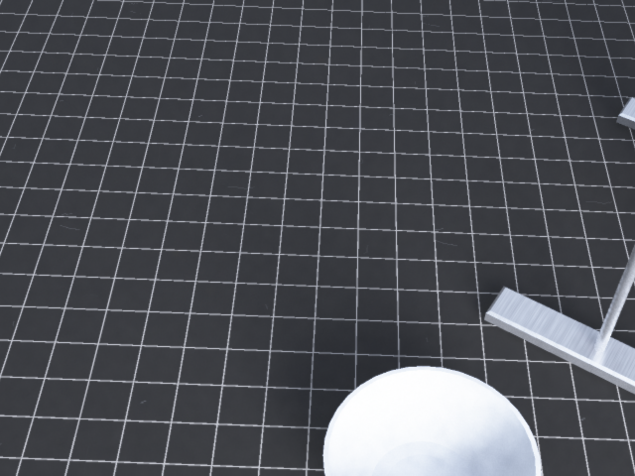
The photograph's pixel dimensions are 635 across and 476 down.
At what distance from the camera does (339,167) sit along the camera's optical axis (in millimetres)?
770

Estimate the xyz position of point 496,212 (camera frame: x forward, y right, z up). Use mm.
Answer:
(737, 144, 20)

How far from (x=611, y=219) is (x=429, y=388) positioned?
0.248m

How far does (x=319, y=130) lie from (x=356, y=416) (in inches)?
12.13

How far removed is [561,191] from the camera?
2.473 ft

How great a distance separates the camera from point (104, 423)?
60.2 cm

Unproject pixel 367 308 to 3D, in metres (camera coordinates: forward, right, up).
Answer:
(0.669, 0.037, -0.052)

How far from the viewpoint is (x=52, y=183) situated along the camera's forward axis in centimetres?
75.1

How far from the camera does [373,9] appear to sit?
36.50 inches

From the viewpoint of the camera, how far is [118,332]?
0.652 meters

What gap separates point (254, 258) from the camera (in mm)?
700

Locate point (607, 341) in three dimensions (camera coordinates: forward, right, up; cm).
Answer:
(62.2, 19.8, -7.1)

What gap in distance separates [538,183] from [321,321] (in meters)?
0.231

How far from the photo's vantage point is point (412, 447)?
0.587 m

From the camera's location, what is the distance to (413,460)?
22.91 inches
